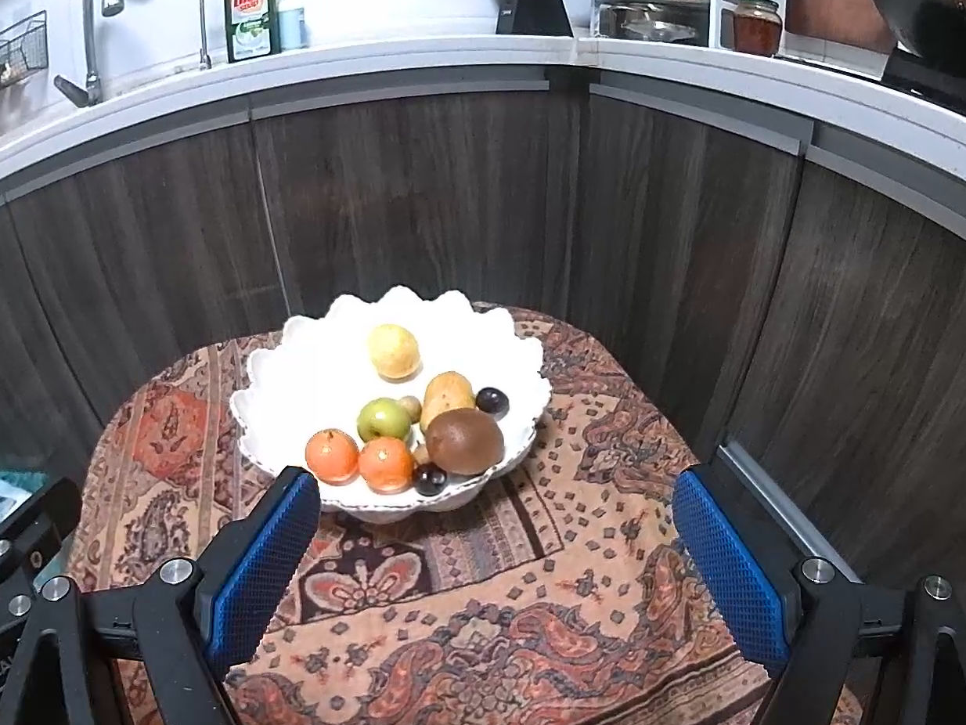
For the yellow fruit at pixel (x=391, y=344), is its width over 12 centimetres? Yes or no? no
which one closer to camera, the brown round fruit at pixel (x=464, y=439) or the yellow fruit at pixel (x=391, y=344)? the brown round fruit
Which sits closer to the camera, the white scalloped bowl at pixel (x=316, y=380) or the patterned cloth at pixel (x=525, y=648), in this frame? the patterned cloth
